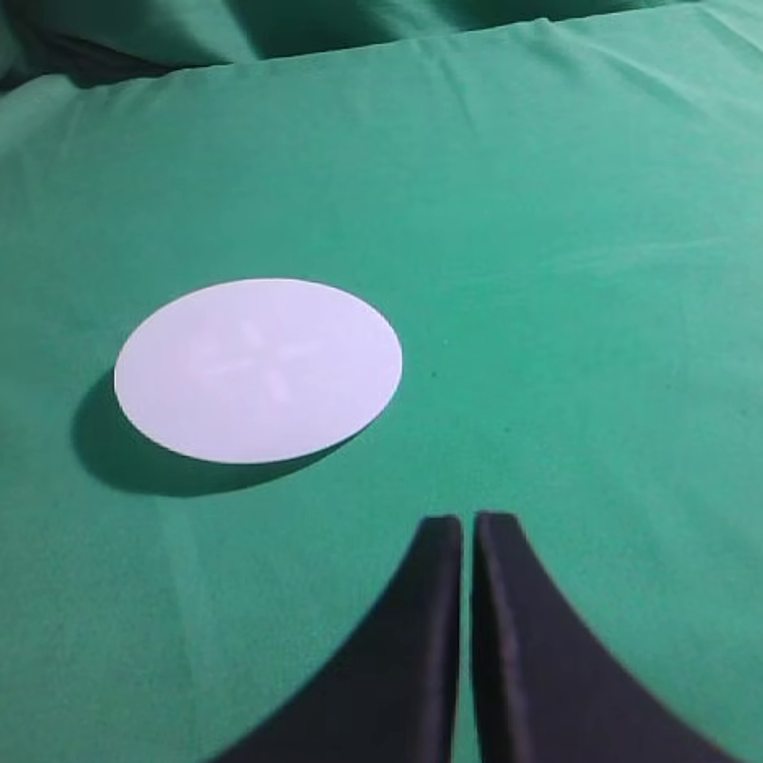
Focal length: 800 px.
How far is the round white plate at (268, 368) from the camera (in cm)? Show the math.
Physical size ≈ 11.7 cm
Opposite edges: (115, 371), (401, 371)
Size in pixels = 401 - 115 = 286 px
Depth = focal length * physical size / size in pixels = 800 * 11.7 / 286 = 32.7 cm
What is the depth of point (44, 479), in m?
0.307
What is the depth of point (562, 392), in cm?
32.6
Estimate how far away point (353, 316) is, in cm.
36.9
